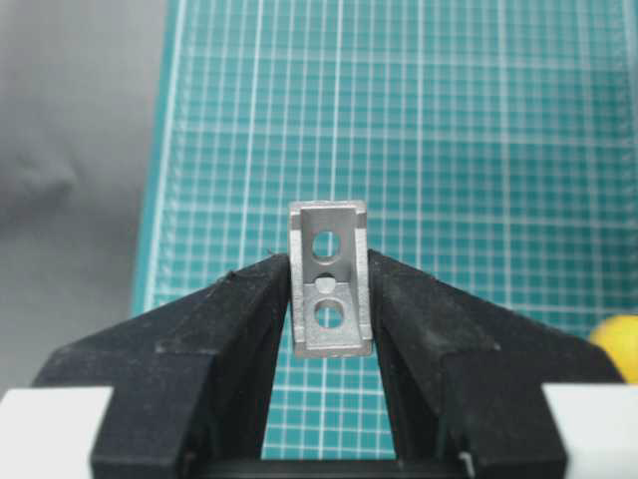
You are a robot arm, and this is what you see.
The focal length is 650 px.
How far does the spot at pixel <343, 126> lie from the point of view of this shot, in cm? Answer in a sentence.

That's 37.3 centimeters.

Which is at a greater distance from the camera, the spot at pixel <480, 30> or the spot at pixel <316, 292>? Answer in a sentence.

The spot at pixel <480, 30> is further away.

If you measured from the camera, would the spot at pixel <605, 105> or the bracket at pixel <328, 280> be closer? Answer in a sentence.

The bracket at pixel <328, 280> is the nearer one.

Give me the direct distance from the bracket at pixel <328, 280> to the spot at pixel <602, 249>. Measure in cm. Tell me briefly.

About 25.0 centimeters, straight-line.

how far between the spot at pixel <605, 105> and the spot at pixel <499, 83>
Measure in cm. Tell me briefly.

Around 6.1 centimeters.

